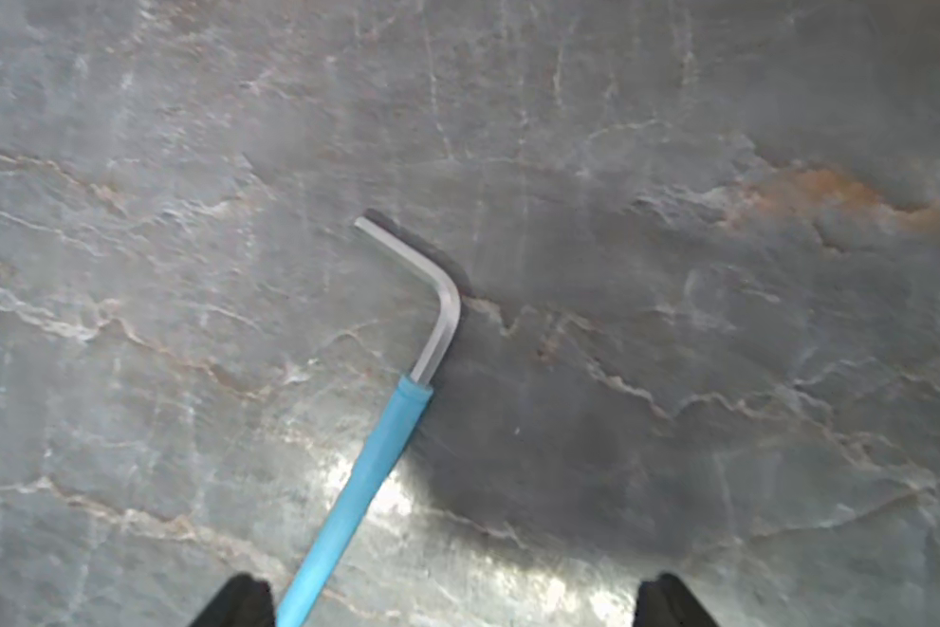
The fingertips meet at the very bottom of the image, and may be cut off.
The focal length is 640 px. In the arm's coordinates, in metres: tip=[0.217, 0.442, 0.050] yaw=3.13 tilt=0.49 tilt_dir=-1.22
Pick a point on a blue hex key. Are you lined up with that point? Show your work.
Blue hex key: at (355, 488)
Spot straight below the gripper: (477, 523)
Offset right in the picture ≈ -0.025 m
Offset up in the picture ≈ 0.006 m
Picture right, in the arm's axes = (cos(yaw), sin(yaw)) = (cos(3.13), sin(3.13)) = (-1.000, 0.012)
Picture up, in the arm's axes = (-sin(yaw), cos(yaw)) = (-0.012, -1.000)
Move = offset right · picture right + offset up · picture up = -0.025 · (-1.000, 0.012) + 0.006 · (-0.012, -1.000) = (0.025, -0.006) m
Goal = tip + move = (0.217, 0.442) + (0.025, -0.006) = (0.242, 0.436) m
Length of the move = √(0.025² + (-0.006)²) = 0.026 m
Lined up (within 0.02 m)? 0.026 ≥ 0.02, so no
